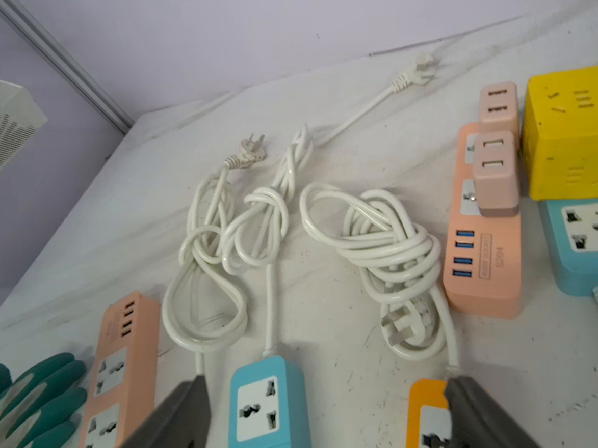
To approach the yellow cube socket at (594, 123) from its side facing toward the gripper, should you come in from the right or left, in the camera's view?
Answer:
left
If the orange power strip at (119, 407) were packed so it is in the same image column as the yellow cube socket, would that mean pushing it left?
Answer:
no
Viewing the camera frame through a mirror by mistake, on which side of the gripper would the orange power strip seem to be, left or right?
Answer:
right
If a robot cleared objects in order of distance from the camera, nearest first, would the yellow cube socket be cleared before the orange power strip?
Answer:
yes
